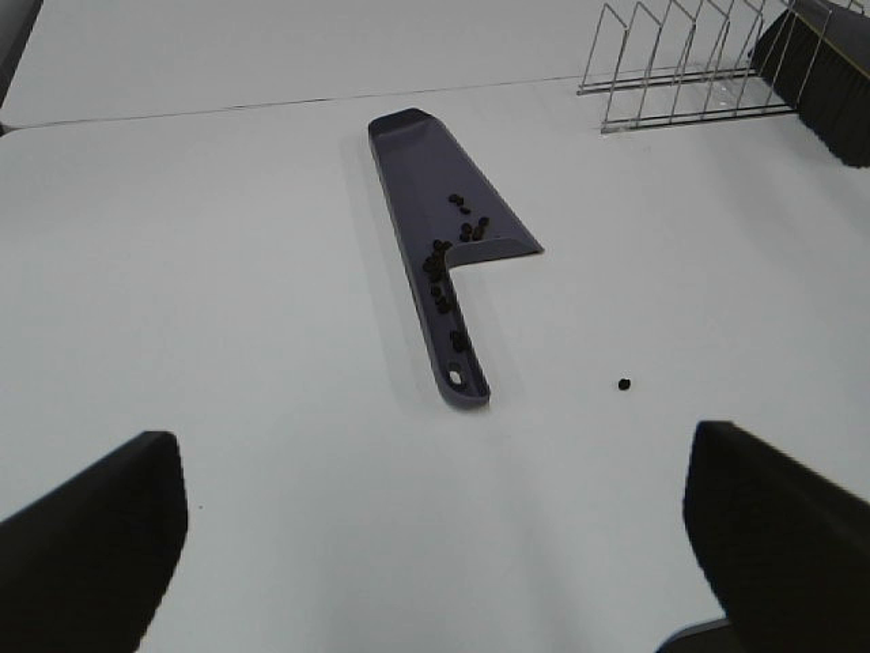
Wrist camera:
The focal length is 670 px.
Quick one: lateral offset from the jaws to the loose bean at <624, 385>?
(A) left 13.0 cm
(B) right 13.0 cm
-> B
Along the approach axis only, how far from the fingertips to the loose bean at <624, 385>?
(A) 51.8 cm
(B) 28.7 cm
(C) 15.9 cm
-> B
